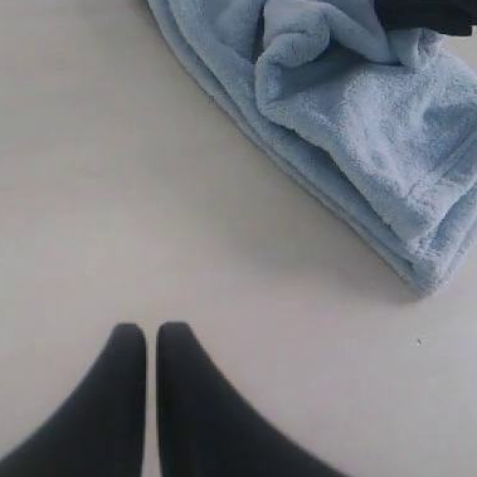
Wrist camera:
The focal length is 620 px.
The distance from the fingertips to the towel located at (378, 120) is 0.335 m.
